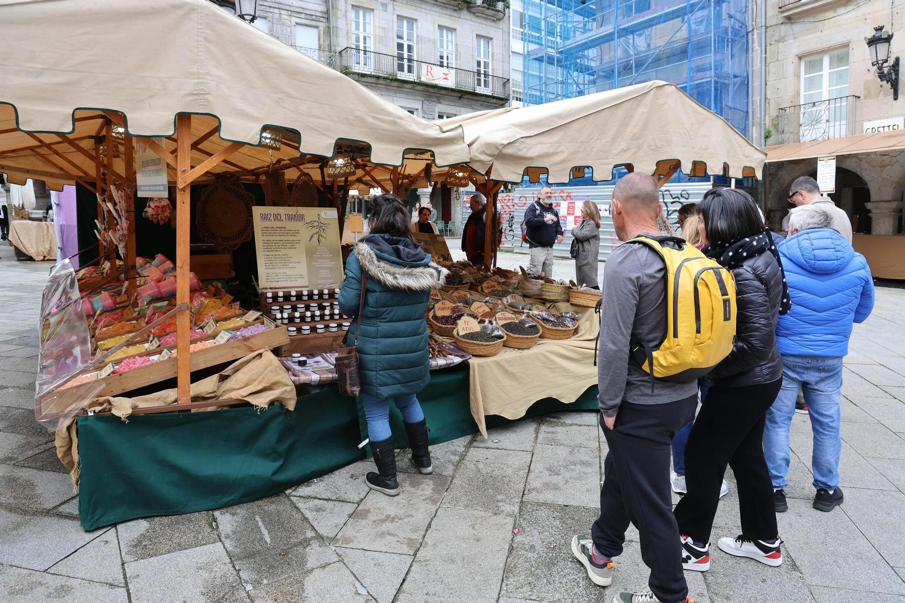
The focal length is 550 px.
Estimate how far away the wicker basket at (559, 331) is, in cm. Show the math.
Edge pixels: (535, 321), (578, 324)
Physical size: about 35.9 cm
Size in the image = sqrt((578 - 535)^2 + (324 - 321)^2) = 43 px
Distance = focal length * physical size / size in the image = 550 * 35.9 / 43 = 459.2 cm
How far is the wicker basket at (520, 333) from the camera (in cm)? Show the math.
Edge pixels: (503, 330), (540, 330)
Physical size: about 29.4 cm
Size in the image = 540 - 503 = 37 px
Distance = focal length * physical size / size in the image = 550 * 29.4 / 37 = 437.0 cm
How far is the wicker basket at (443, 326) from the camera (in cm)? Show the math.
Edge pixels: (426, 319), (456, 325)
Physical size: about 24.3 cm
Size in the image = sqrt((456 - 426)^2 + (325 - 319)^2) = 31 px
Distance = focal length * physical size / size in the image = 550 * 24.3 / 31 = 431.1 cm
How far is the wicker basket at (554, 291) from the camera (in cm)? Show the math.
Edge pixels: (540, 292), (568, 292)
Physical size: about 28.1 cm
Size in the image = 568 - 540 = 28 px
Distance = focal length * physical size / size in the image = 550 * 28.1 / 28 = 552.0 cm
